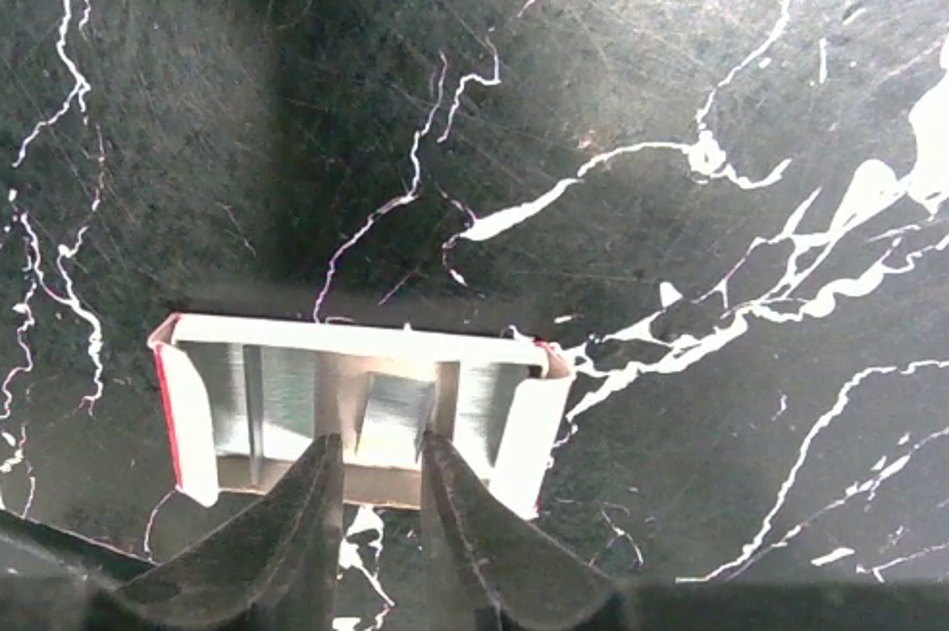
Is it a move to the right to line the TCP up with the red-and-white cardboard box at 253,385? no
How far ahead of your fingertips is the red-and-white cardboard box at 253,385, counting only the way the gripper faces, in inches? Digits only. 0.2
